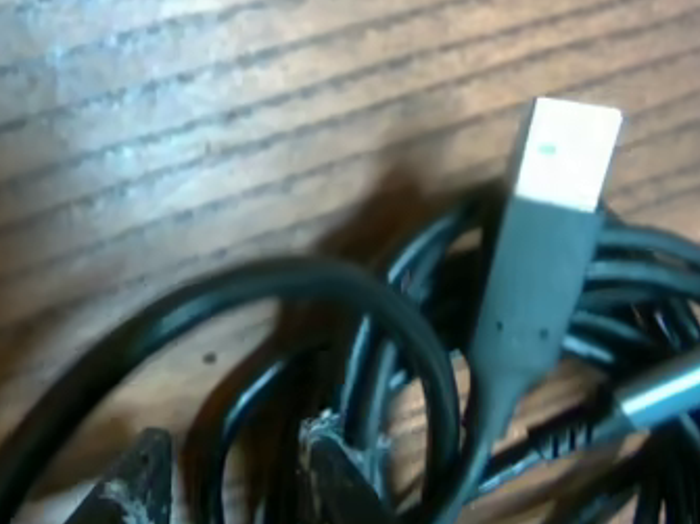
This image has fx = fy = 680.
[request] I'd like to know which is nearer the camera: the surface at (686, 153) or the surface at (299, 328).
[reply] the surface at (299, 328)
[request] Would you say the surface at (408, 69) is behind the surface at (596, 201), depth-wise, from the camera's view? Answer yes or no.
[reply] yes
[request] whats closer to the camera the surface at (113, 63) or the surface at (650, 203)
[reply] the surface at (113, 63)
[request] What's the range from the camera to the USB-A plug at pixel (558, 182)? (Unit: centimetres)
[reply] 9.6 centimeters
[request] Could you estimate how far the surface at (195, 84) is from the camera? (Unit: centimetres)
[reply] 10.1 centimeters
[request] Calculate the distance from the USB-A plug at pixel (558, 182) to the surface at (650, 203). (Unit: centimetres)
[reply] 6.7 centimeters
